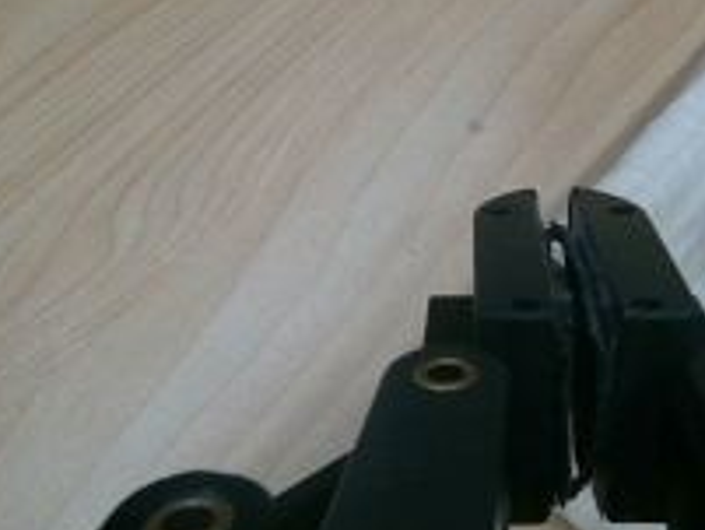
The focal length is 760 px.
sensor-to-pixel (92, 321) distance	0.190 meters
further back: pixel (496, 465) or pixel (471, 121)	pixel (471, 121)
pixel (12, 205) camera range	0.208 meters
relative depth pixel (142, 458) wrt pixel (657, 356)	0.096 meters
